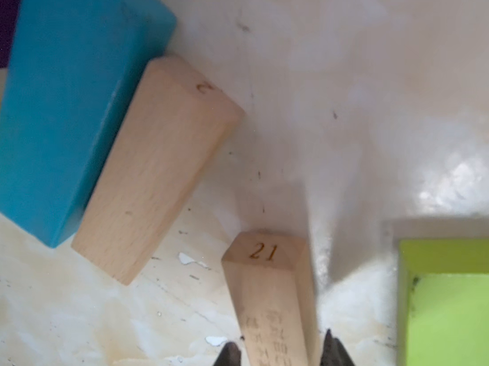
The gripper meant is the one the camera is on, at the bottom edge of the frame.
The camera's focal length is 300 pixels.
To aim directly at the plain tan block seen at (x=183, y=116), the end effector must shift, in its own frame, up.
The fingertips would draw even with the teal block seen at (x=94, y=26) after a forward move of 2 centimetres.
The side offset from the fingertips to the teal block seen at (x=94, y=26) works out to 5 centimetres left.
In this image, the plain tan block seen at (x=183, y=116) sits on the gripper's left.
